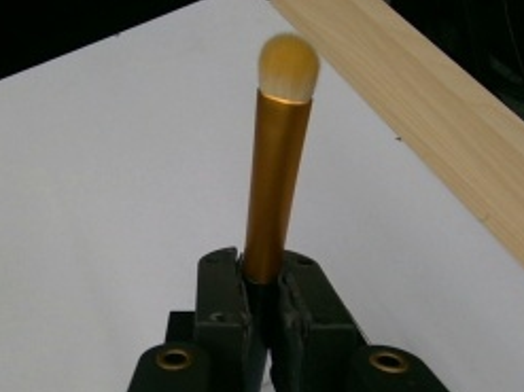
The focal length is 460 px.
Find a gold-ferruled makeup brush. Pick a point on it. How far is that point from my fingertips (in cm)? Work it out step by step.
Where the fingertips would meet: pixel (243, 279), depth: about 11.2 cm
Gold-ferruled makeup brush: pixel (291, 64), depth: about 7.1 cm
Ahead = object depth - fingertip depth = 7.1 - 11.2 = -4.1 cm
Right of the fingertips: about 0.4 cm
Down from the fingertips: about -3.6 cm
Straight-line distance = sqrt(ahead^2 + right^2 + down^2) = sqrt((-4.1)^2 + 0.4^2 + (-3.6)^2) = 5.5 cm
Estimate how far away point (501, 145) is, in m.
0.32
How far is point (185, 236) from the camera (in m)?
0.28
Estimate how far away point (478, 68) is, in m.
1.20
